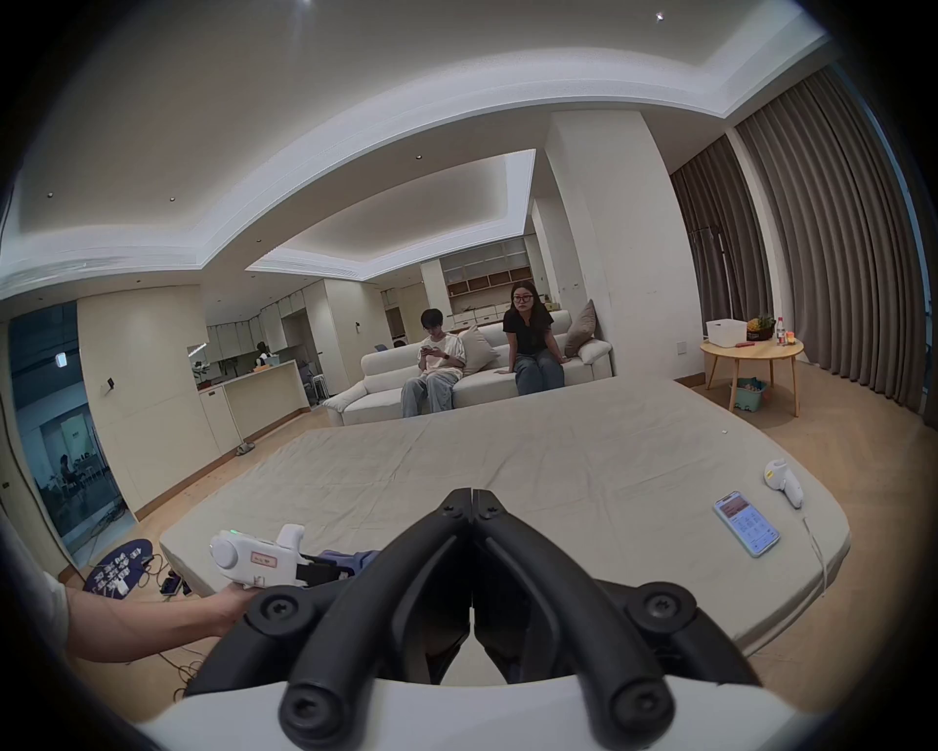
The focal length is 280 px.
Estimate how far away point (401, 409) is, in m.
2.388
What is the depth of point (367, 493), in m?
0.725
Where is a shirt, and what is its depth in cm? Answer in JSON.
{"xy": [532, 342], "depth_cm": 218.3}
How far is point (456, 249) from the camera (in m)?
5.319
